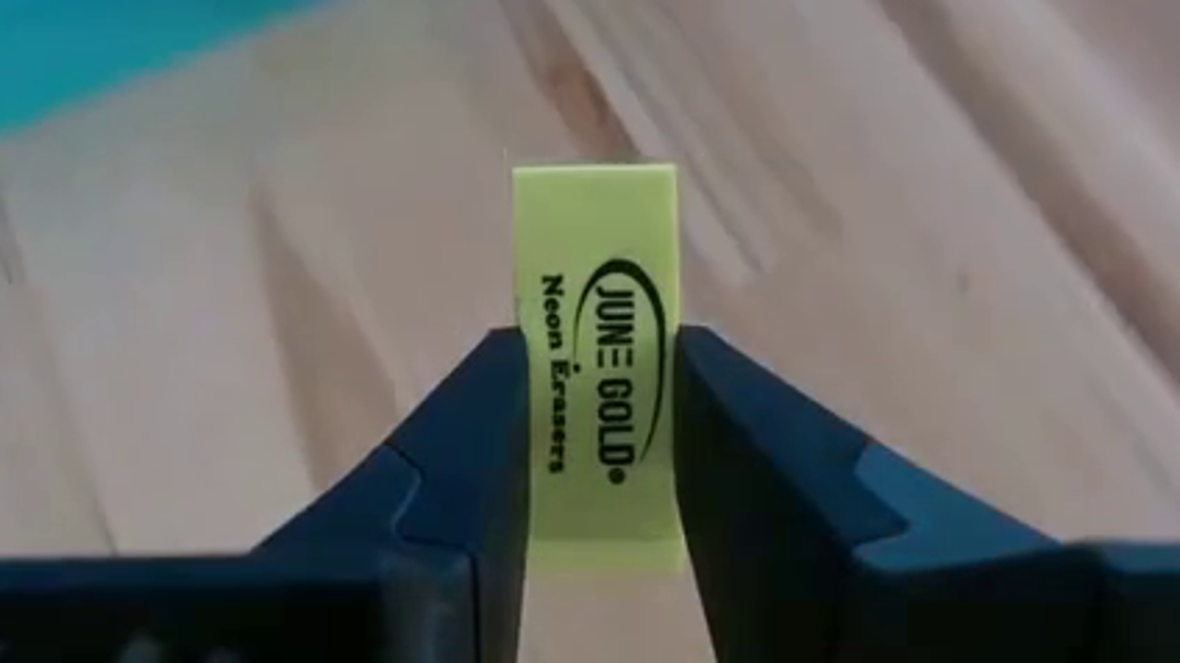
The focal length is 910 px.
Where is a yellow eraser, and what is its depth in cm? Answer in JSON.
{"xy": [596, 213], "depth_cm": 10.3}
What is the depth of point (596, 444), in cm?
10.0
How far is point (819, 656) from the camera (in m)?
0.065
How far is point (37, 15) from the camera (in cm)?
23.9
